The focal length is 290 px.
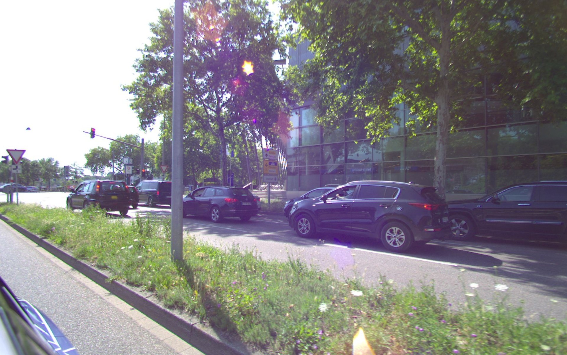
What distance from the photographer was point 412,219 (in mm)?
6558

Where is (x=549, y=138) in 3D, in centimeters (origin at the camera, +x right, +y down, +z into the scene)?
(1953, -264, 2130)

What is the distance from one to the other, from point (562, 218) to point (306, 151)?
98.1 feet

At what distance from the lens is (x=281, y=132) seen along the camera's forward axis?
72.1ft

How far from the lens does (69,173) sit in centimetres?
7917

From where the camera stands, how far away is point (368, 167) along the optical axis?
2874 inches

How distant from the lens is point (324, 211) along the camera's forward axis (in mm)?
8143

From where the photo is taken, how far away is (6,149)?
47.4 feet

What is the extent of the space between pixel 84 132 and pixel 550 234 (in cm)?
2817

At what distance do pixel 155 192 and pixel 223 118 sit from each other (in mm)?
7017

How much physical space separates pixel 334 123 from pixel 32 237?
14106mm

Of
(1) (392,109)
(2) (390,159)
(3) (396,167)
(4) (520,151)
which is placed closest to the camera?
(1) (392,109)

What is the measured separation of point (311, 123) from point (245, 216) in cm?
1797

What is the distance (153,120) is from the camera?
22791 millimetres

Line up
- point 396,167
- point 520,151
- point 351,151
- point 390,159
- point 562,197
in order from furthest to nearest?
point 396,167 > point 351,151 > point 390,159 > point 520,151 > point 562,197

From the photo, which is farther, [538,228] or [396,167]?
[396,167]

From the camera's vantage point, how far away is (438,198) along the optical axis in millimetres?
6349

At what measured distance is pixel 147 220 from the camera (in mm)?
12087

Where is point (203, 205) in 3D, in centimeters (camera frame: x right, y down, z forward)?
(-320, 119, 1240)

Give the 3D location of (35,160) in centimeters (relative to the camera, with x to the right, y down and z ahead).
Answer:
(-6511, -406, 7888)

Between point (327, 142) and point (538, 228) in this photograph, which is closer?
point (538, 228)

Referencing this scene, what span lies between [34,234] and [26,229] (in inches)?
43.6

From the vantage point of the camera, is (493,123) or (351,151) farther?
(351,151)
